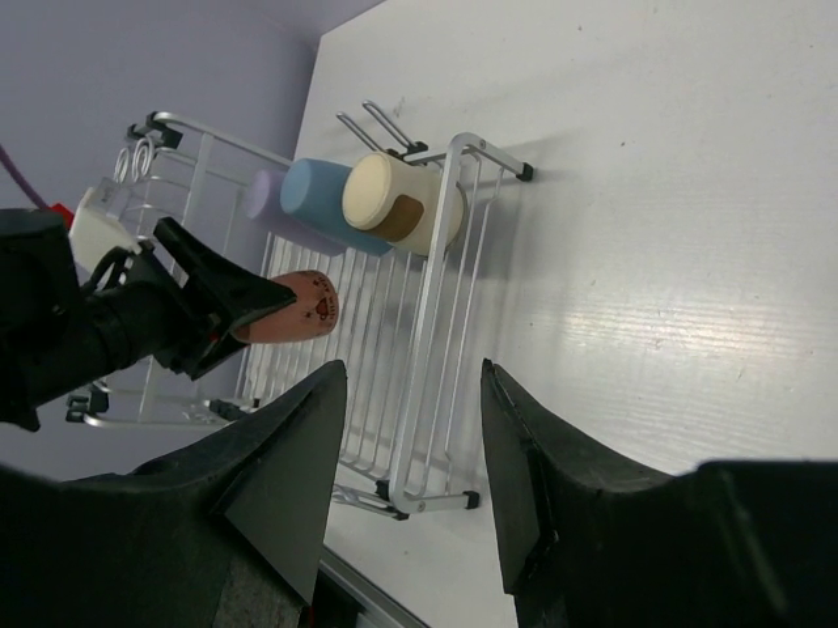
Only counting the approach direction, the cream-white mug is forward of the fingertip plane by 243 millimeters.
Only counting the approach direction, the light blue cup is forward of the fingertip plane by 286 millimeters.
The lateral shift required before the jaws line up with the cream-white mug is 27 millimeters left.
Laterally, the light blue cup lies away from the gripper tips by 99 millimeters left.
